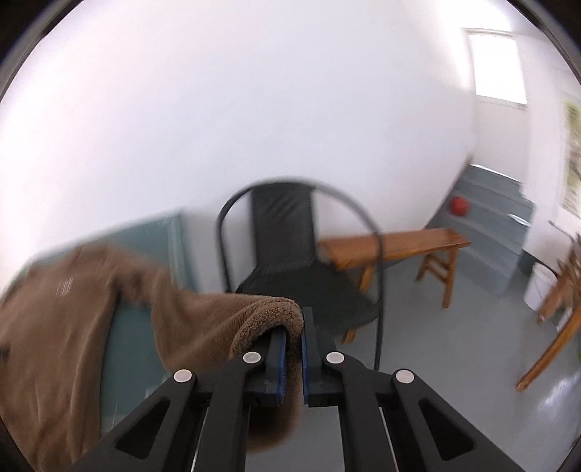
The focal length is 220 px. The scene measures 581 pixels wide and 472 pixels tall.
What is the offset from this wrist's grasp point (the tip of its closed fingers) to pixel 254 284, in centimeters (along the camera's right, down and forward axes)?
(-13.4, 7.7, 64.9)

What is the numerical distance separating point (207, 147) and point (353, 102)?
58.3cm

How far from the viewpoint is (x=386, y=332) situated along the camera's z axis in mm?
1001

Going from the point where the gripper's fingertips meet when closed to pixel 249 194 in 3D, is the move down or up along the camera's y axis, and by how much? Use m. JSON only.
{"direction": "up", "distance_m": 0.242}

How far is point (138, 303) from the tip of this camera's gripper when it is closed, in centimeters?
28.4

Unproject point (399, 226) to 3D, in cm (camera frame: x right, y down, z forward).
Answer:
(59.9, -14.3, 114.6)

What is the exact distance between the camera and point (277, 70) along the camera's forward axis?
0.573 metres

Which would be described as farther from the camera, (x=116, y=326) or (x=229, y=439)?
(x=116, y=326)

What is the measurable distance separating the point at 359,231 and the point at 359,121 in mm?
515

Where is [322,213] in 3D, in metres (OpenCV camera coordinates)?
(0.128, -0.162, 0.914)

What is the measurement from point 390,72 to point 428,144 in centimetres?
46.9

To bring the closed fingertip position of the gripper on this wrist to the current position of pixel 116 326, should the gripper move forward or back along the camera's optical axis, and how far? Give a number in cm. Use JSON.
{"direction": "forward", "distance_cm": 11.2}

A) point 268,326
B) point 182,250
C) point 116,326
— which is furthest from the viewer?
point 182,250

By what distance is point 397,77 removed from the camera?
0.715 m

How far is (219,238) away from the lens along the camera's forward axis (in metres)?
0.644

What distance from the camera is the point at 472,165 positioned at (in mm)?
1170

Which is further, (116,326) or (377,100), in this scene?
(377,100)

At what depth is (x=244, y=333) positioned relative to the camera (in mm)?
96

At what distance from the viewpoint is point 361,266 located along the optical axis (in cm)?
86.6

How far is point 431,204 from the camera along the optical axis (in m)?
1.194

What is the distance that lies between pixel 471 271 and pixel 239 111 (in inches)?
67.49

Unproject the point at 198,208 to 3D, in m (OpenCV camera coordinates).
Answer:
(-0.327, -0.152, 0.730)

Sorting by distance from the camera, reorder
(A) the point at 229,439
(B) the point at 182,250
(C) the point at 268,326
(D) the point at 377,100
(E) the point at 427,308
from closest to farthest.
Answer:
(A) the point at 229,439 < (C) the point at 268,326 < (B) the point at 182,250 < (D) the point at 377,100 < (E) the point at 427,308

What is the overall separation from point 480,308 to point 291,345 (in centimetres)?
157.9

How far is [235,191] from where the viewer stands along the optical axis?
2.457 feet

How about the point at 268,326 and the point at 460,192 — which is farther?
the point at 460,192

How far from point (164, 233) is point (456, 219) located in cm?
177.9
